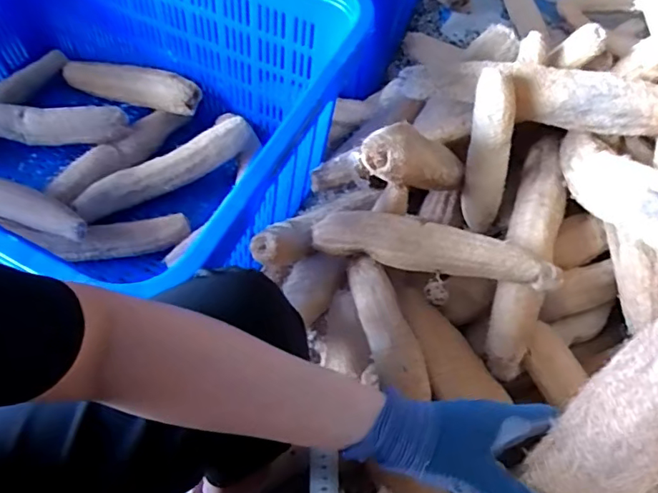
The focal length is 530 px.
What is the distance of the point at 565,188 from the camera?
0.866 m

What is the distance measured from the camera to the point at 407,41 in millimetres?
1090

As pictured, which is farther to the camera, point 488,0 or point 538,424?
point 488,0

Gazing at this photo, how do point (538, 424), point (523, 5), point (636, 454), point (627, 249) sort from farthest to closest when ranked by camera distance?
1. point (523, 5)
2. point (627, 249)
3. point (538, 424)
4. point (636, 454)

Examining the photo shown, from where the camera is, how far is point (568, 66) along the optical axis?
2.817 ft

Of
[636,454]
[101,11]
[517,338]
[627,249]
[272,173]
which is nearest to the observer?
[636,454]

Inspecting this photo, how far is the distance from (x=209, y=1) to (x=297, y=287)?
0.504 m

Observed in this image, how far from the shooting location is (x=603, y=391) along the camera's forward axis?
330 millimetres

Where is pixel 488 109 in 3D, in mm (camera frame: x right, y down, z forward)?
(239, -206, 789)

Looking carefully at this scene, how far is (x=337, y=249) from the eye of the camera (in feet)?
2.519

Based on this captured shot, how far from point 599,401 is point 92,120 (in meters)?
0.947

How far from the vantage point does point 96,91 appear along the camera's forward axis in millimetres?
1088

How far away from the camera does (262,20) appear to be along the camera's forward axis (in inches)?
34.06

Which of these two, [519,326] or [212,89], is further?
[212,89]

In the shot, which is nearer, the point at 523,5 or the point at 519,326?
the point at 519,326

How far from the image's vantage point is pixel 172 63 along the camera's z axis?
3.379ft

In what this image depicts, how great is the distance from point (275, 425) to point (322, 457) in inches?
11.74

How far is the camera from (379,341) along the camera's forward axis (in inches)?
27.15

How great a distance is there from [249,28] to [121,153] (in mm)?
351

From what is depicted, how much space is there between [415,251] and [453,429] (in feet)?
1.303

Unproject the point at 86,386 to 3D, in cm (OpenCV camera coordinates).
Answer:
(-17.3, 10.0, 37.6)

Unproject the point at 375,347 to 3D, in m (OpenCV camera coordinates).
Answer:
(0.061, 0.133, 0.692)

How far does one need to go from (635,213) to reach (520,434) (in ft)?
1.611
